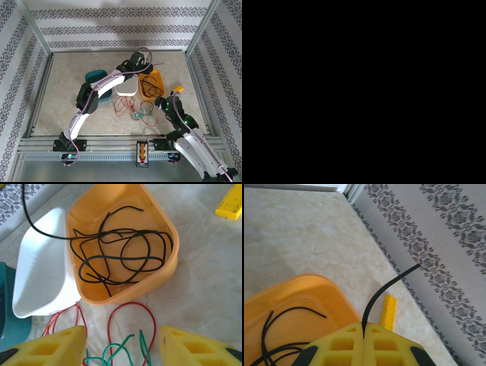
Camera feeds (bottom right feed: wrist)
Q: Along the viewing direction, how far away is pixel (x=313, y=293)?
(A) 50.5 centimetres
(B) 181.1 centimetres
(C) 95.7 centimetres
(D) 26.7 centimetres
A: D
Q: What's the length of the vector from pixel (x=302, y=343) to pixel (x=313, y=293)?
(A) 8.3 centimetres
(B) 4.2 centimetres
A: A
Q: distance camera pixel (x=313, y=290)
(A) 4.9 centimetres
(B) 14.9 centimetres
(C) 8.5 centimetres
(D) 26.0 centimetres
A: D
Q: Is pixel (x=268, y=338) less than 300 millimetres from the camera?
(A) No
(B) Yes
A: B
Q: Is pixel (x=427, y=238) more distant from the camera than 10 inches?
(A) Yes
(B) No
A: A
